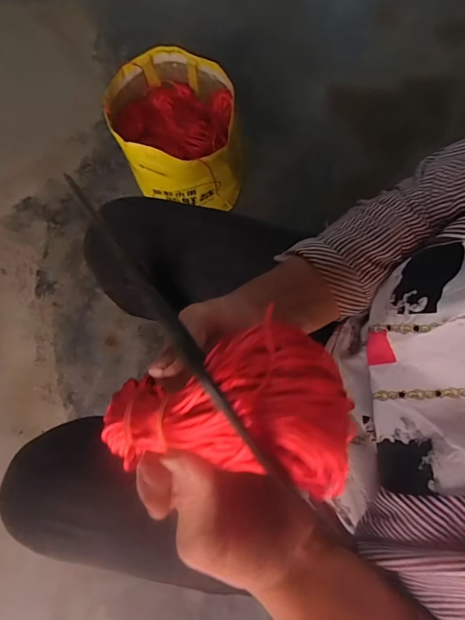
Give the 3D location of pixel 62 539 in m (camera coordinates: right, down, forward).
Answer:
(-0.165, 0.223, 0.387)

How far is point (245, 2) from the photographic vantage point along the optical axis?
116.3cm

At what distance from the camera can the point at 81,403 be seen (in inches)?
32.71

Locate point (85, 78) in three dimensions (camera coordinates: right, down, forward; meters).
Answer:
(-0.379, -0.600, 1.027)

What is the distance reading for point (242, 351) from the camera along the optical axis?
205 millimetres

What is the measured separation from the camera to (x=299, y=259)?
0.34 metres

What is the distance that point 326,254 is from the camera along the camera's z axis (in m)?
0.34

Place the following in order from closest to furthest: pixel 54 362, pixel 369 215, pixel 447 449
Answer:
pixel 447 449 → pixel 369 215 → pixel 54 362

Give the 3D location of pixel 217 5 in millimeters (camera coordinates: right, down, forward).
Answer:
(-46, -907, 1180)

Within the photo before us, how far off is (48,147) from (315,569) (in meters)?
1.06

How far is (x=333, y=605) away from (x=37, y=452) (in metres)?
0.35

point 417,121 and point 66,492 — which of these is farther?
point 417,121

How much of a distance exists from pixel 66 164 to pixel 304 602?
1.04 m

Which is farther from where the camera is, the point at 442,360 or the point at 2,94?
the point at 2,94

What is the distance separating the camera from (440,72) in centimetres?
86.5

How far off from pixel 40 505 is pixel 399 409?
0.35 m

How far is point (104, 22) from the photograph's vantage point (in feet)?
3.56

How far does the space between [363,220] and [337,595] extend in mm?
285

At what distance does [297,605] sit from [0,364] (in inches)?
33.19

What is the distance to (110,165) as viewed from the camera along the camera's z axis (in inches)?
37.88

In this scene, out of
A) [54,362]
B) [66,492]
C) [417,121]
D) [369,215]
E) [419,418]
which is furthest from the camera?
[417,121]

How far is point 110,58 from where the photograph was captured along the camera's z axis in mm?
992
